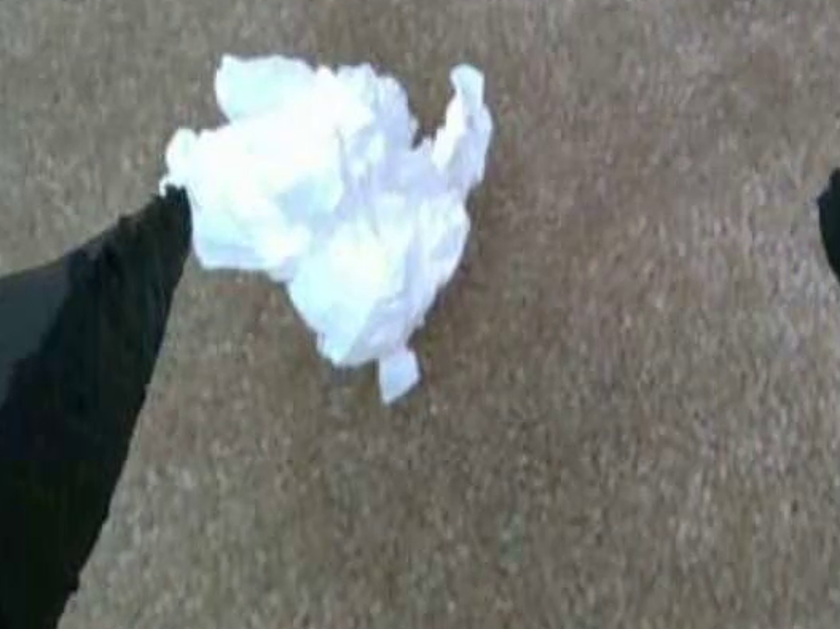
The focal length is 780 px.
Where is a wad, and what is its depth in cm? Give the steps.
Pixel: (335, 204)
Edge pixels: (167, 144), (465, 247)
Apparent span = √((465 − 167)² + (247 − 144)²) = 315 px
Physical span ≈ 6.6 cm
Depth = focal length × physical span / apparent span = 780 × 6.6 / 315 = 16.3 cm
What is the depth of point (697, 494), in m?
0.180
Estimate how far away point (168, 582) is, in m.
0.177
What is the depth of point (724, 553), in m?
0.176
